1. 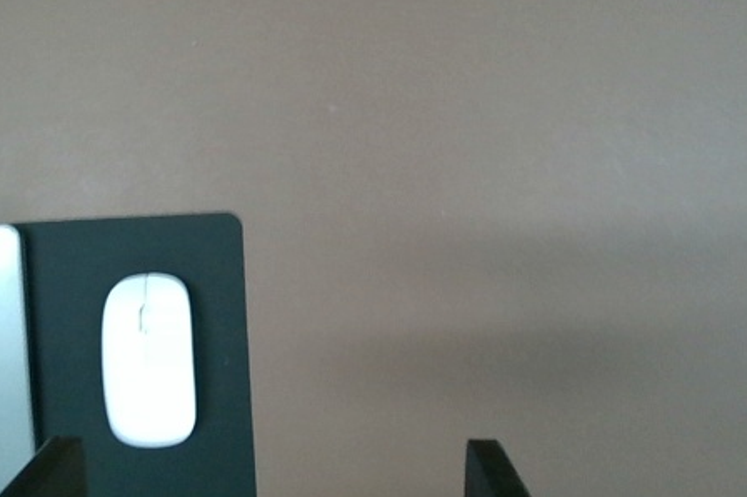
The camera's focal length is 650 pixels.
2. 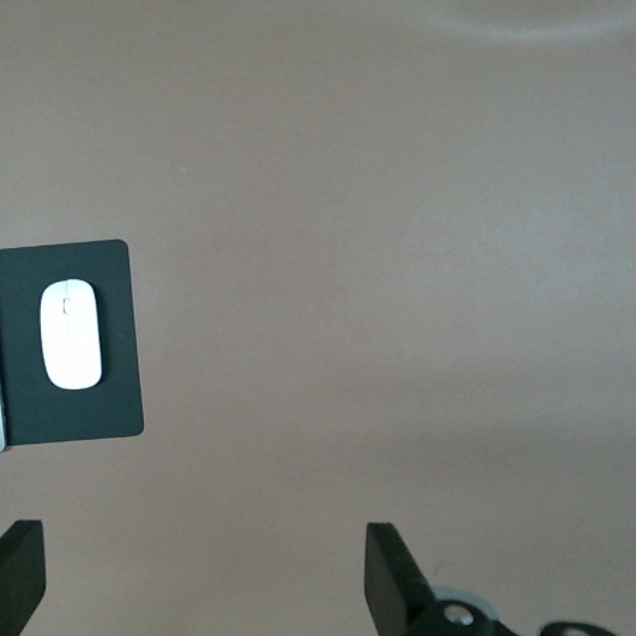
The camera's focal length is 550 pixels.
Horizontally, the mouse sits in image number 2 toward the left.
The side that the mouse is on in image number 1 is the left.
